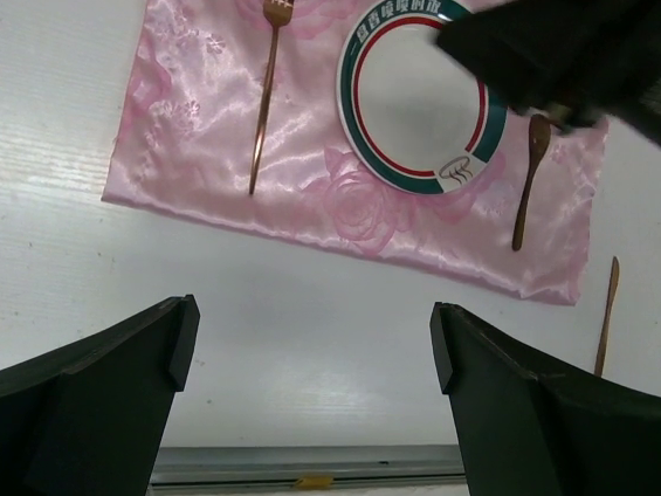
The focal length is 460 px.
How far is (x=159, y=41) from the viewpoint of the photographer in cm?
38.7

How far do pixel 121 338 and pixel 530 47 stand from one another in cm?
23.6

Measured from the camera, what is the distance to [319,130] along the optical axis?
443 mm

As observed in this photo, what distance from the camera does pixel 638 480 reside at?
0.183 ft

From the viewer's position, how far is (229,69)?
0.41 m

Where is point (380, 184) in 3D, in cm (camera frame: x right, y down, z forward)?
(5.1, -6.4, 46.9)

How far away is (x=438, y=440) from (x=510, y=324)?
0.544 feet

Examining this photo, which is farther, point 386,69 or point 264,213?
point 386,69

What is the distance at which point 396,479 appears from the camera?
1.709 ft

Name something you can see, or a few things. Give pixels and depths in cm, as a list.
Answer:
- spoon (529,179): 54.0 cm
- fork (266,91): 42.2 cm
- cloth (190,126): 40.3 cm
- copper knife (606,314): 62.0 cm
- plate (418,97): 48.0 cm

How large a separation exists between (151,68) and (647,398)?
16.21 inches

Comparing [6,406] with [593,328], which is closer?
[6,406]

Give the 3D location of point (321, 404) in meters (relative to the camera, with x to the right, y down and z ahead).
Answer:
(-0.010, 0.164, 0.479)

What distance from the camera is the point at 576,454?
66mm

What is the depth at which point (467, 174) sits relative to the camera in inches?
19.52

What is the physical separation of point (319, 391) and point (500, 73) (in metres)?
0.35

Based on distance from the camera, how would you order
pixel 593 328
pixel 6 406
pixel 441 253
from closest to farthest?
1. pixel 6 406
2. pixel 441 253
3. pixel 593 328

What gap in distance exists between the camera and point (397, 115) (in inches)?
18.60
